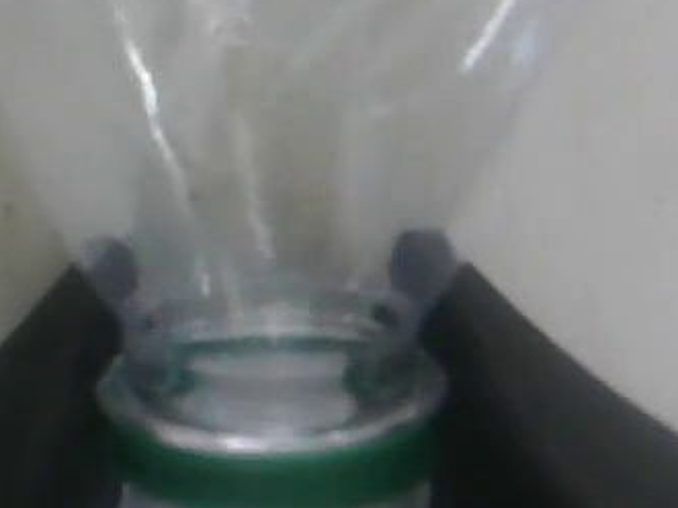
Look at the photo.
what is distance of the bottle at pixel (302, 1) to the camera 5.0in
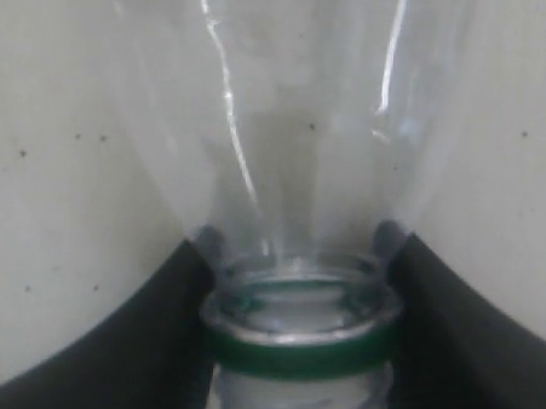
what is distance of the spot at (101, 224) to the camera 5.3in
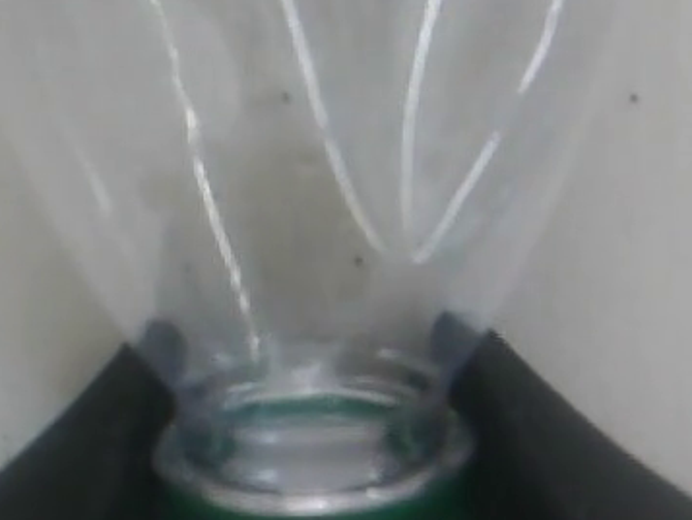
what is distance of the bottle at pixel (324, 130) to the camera 5.2in
